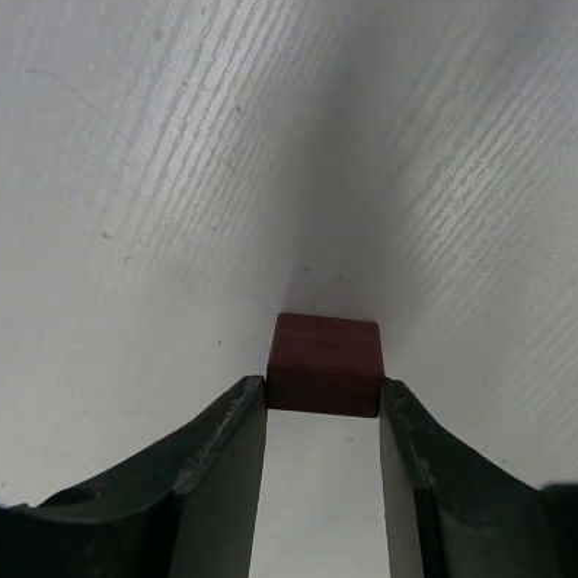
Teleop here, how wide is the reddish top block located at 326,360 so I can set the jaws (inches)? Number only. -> 1.1
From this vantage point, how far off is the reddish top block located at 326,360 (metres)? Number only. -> 0.145
